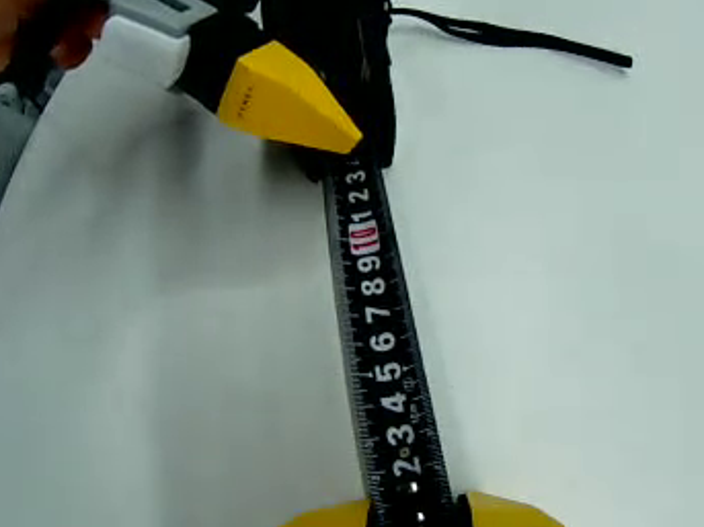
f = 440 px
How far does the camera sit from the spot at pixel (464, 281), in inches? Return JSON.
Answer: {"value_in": 5.9}
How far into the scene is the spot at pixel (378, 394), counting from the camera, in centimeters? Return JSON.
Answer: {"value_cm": 11.9}
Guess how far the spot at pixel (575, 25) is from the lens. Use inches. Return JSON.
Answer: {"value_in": 8.5}
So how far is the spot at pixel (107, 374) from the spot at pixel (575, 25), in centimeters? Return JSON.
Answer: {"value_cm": 31.5}
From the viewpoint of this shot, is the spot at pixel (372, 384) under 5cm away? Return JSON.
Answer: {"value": false}
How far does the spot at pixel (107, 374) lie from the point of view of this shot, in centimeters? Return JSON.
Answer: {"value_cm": 16.1}
